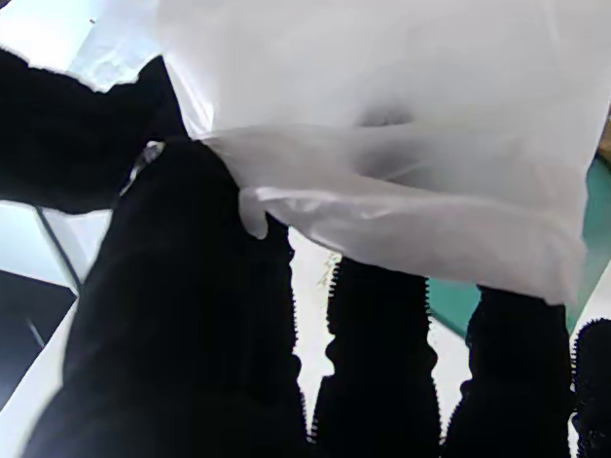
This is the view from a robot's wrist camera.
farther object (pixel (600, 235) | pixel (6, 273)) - Pixel (6, 273).
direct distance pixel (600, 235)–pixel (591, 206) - 1.7 inches.
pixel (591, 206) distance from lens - 13.2 inches.
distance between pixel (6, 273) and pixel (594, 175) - 142.1 inches.
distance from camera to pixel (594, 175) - 13.0 inches.
